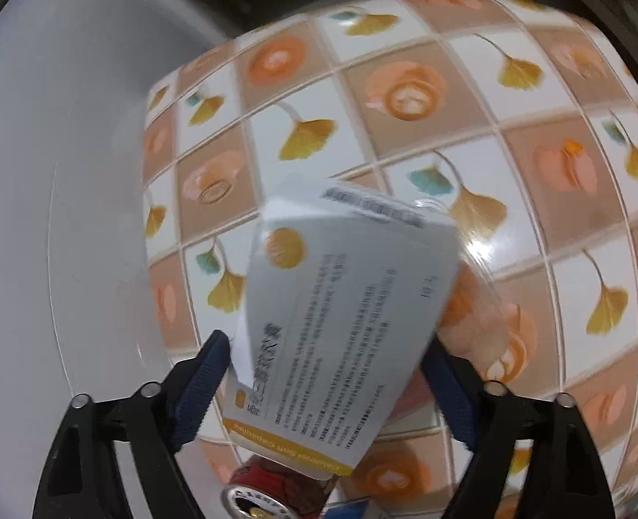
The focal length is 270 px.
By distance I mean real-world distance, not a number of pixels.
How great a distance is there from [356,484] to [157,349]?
0.789 feet

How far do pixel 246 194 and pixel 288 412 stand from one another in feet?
0.571

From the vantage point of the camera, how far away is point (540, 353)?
131mm

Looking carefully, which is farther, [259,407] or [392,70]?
[392,70]

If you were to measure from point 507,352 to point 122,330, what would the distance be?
361 millimetres

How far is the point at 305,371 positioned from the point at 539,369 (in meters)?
0.165

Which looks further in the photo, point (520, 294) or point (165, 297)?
point (165, 297)

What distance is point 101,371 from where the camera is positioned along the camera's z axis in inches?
7.82

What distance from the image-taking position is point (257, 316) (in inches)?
3.56

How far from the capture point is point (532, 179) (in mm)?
139

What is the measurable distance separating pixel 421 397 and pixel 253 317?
13.8cm

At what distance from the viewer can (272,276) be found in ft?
0.288

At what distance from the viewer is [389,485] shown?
161mm

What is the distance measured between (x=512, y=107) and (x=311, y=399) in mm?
227

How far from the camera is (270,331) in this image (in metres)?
0.090

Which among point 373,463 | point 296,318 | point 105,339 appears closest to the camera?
point 296,318

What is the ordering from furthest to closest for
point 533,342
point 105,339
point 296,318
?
point 105,339
point 533,342
point 296,318

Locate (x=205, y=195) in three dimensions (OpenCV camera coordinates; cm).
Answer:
(-10.4, -5.9, 23.3)

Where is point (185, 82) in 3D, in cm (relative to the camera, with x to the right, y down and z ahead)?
(-17.4, -22.9, 26.7)

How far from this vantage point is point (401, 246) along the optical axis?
8.0 centimetres

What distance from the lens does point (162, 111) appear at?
0.278 m

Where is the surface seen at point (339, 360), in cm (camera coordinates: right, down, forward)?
(0.7, 3.3, 8.7)

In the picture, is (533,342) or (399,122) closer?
(533,342)
